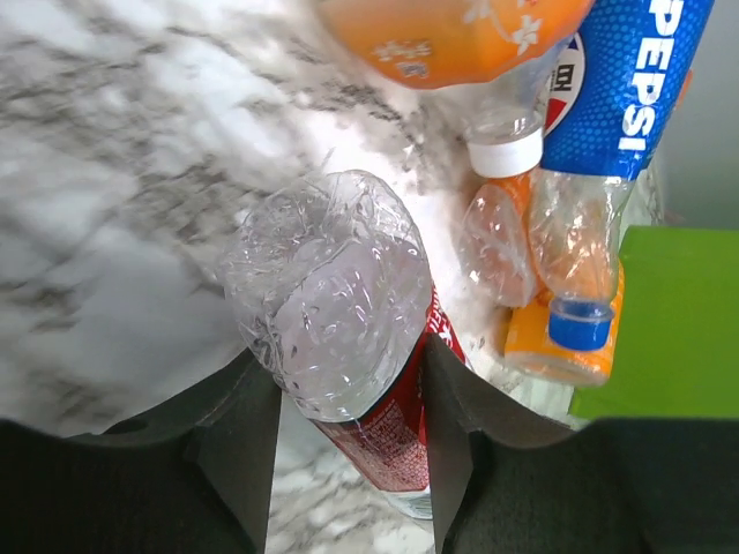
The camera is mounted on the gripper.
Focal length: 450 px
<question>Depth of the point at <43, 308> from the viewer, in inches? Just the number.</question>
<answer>4.4</answer>
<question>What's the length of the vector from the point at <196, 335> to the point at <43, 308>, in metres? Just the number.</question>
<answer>0.042</answer>
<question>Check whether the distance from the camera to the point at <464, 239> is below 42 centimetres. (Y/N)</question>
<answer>Y</answer>
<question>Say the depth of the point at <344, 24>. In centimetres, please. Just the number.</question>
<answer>14.0</answer>
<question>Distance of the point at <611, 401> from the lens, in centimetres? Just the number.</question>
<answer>42.4</answer>
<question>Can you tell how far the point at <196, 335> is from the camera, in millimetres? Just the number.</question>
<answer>143</answer>
